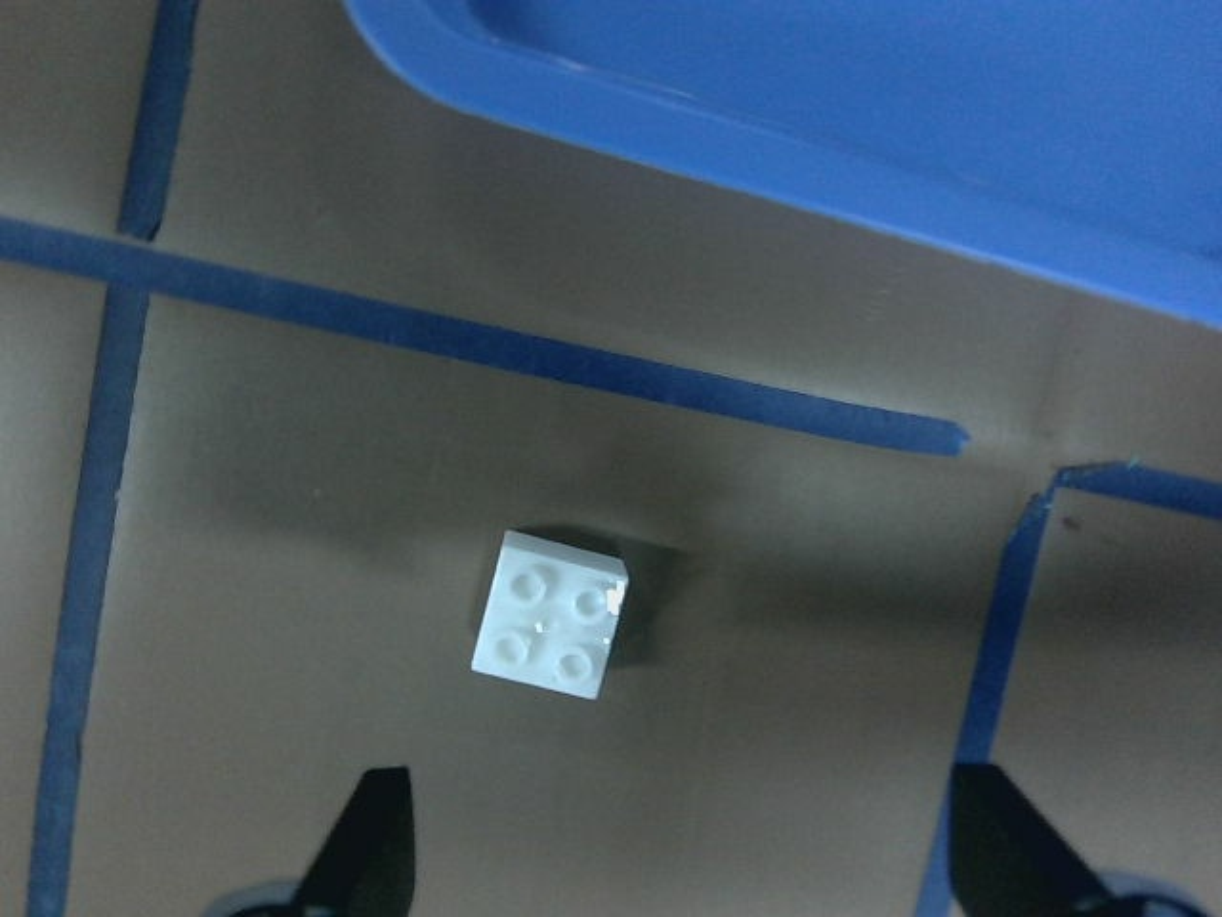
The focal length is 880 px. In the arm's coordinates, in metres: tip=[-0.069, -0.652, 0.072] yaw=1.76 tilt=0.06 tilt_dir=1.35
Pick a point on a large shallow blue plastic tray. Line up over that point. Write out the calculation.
Large shallow blue plastic tray: at (1028, 134)
Where the gripper would land: (648, 643)
Gap right in the image ≈ 0.098 m
Gap up in the image ≈ 0.131 m
Image right, in the arm's axes = (cos(yaw), sin(yaw)) = (cos(1.76), sin(1.76)) = (-0.188, 0.982)
Image up, in the arm's axes = (-sin(yaw), cos(yaw)) = (-0.982, -0.188)
Move = gap right × image right + gap up × image up = 0.098 × (-0.188, 0.982) + 0.131 × (-0.982, -0.188) = (-0.147, 0.072) m
Goal = tip + move = (-0.069, -0.652) + (-0.147, 0.072) = (-0.216, -0.580) m
Length of the move = √((-0.147)² + 0.072²) = 0.164 m
Lined up to begin with (within 0.02 m)? 0.164 ≥ 0.02, so no
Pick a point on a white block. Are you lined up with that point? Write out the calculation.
White block: at (558, 593)
Where the gripper would land: (648, 643)
Gap right in the image ≈ -0.023 m
Gap up in the image ≈ 0.019 m
Image right, in the arm's axes = (cos(yaw), sin(yaw)) = (cos(1.76), sin(1.76)) = (-0.188, 0.982)
Image up, in the arm's axes = (-sin(yaw), cos(yaw)) = (-0.982, -0.188)
Move = gap right × image right + gap up × image up = -0.023 × (-0.188, 0.982) + 0.019 × (-0.982, -0.188) = (-0.014, -0.026) m
Goal = tip + move = (-0.069, -0.652) + (-0.014, -0.026) = (-0.083, -0.678) m
Length of the move = √((-0.014)² + (-0.026)²) = 0.030 m
Lined up (within 0.02 m)? 0.030 ≥ 0.02, so no
